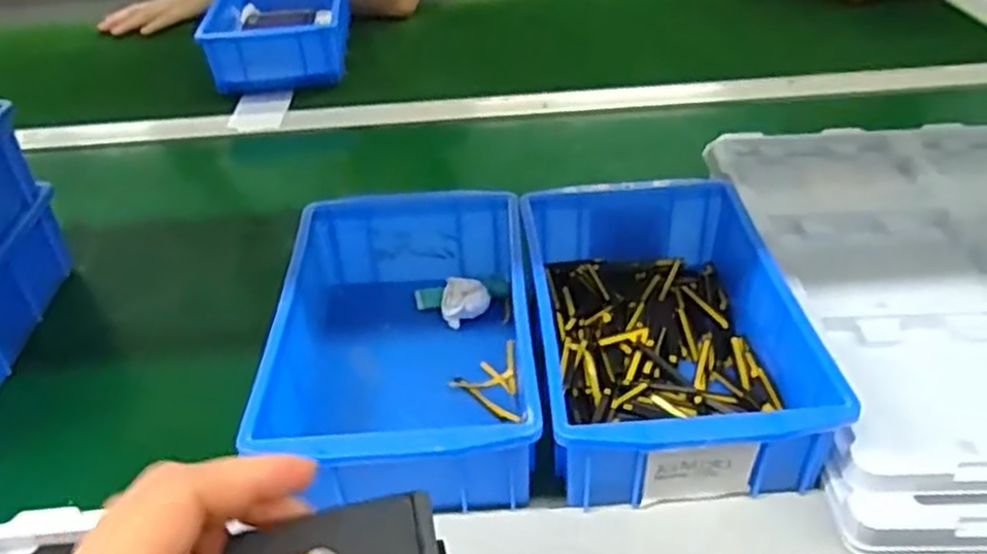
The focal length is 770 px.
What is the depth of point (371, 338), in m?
0.398
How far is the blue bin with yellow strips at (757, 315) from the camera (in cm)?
42.7
